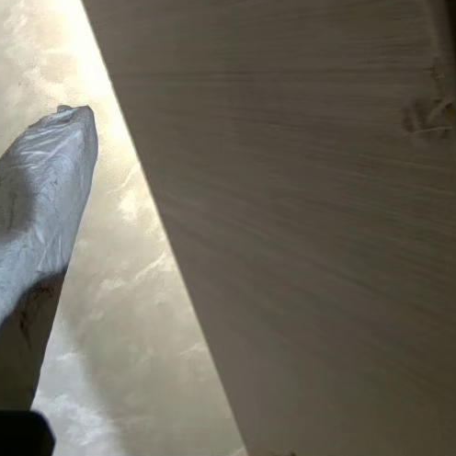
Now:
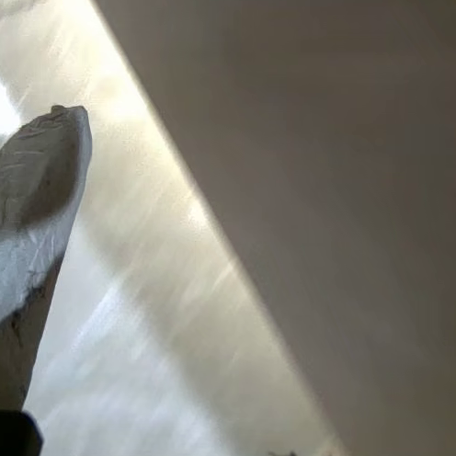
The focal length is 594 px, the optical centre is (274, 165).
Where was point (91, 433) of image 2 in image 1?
out of view
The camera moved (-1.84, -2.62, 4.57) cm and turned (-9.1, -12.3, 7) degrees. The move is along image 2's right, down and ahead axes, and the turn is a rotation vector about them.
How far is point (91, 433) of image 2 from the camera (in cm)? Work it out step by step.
Match in image 1: out of view, so can't triangulate
Depth ≈ 54.3 cm
